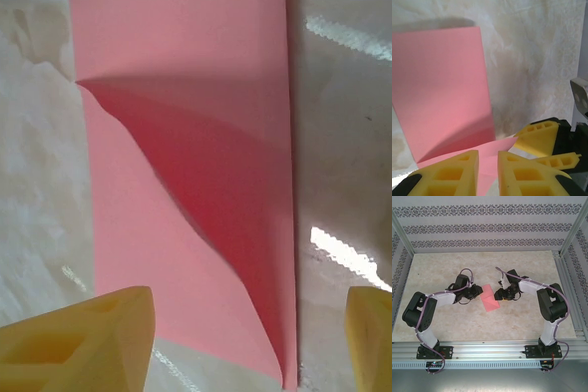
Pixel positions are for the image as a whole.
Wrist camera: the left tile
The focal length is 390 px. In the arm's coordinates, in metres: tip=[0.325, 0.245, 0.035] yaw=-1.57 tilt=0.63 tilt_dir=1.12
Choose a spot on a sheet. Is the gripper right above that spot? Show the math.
Sheet: at (188, 33)
Where the gripper would land: (297, 265)
Error right in the picture ≈ -0.035 m
Error up in the picture ≈ 0.067 m
Picture right, in the arm's axes = (cos(yaw), sin(yaw)) = (cos(-1.57), sin(-1.57)) = (0.001, -1.000)
Picture up, in the arm's axes = (-sin(yaw), cos(yaw)) = (1.000, 0.001)
Move = error right × picture right + error up × picture up = -0.035 × (0.001, -1.000) + 0.067 × (1.000, 0.001) = (0.067, 0.035) m
New position = tip + move = (0.325, 0.245) + (0.067, 0.035) = (0.392, 0.280) m
Length of the move = √(0.067² + 0.035²) = 0.076 m
Lined up (within 0.02 m)? 0.076 ≥ 0.02, so no
